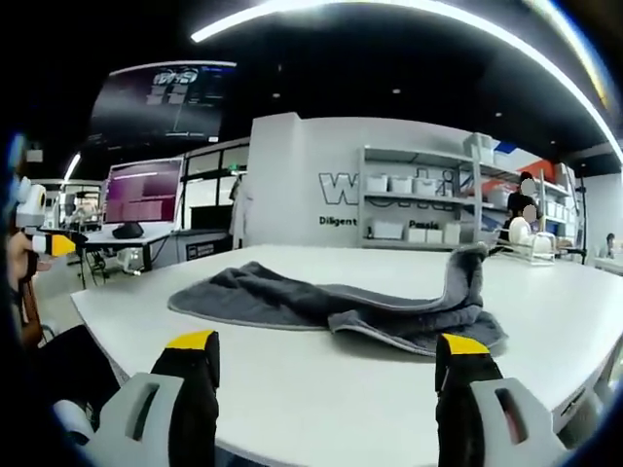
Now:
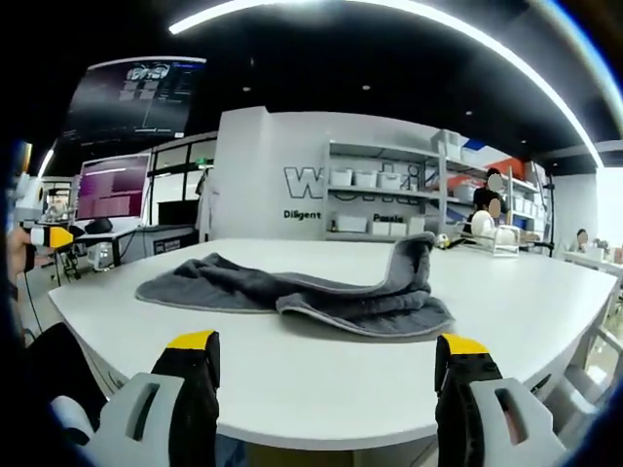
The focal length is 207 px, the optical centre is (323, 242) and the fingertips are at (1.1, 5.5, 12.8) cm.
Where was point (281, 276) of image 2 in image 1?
[332, 290]
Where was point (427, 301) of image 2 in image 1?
[480, 315]
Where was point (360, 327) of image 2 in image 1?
[420, 346]
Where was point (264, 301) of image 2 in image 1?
[313, 317]
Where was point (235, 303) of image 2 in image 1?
[281, 318]
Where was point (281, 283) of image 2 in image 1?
[334, 299]
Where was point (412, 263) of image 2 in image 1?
[466, 276]
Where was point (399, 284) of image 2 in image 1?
[456, 299]
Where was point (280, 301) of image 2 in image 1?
[334, 318]
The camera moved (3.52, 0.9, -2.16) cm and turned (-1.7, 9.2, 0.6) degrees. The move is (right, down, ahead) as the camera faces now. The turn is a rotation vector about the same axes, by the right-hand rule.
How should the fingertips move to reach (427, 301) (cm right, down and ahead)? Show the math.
Match in image 1: (480, 315)
Lens distortion: too large to triangulate
Depth ≈ 32.3 cm
Right of the camera ≈ 18.5 cm
Down from the camera ≈ 10.4 cm
From the fingertips = (right, down, depth) − fingertips = (18.5, 10.4, 32.3) − (1.1, 5.5, 12.8) = (17.4, 4.9, 19.5) cm
Would the fingertips close on that exact spot? no
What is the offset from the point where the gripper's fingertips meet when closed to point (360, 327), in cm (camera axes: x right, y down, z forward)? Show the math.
Match in image 1: (420, 346)
Lens distortion: too large to triangulate
Depth ≈ 25.7 cm
Right of the camera ≈ 5.0 cm
Down from the camera ≈ 11.3 cm
From the fingertips = (right, down, depth) − fingertips = (5.0, 11.3, 25.7) − (1.1, 5.5, 12.8) = (3.9, 5.8, 12.9) cm
Would the fingertips close on that exact spot? no
